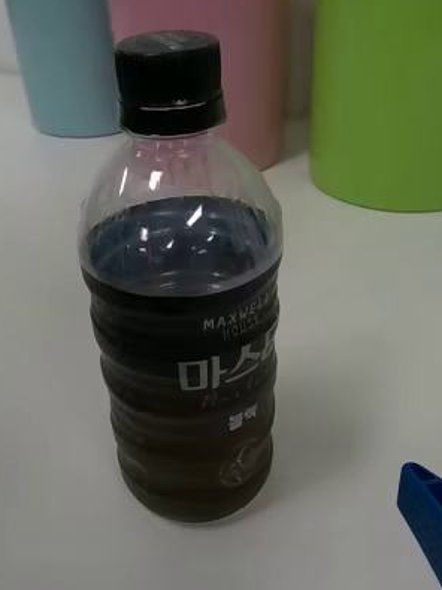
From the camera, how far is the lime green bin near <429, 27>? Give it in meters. Roughly 0.397 m from the viewpoint.
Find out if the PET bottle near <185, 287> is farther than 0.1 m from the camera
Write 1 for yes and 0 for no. 1
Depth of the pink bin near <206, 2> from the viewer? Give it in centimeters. I'd estimate 44.9 cm.
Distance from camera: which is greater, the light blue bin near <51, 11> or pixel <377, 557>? The light blue bin near <51, 11>.
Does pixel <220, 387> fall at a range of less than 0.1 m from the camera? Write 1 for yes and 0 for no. 0
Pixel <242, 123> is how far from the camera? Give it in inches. It's roughly 20.2 in from the lens.
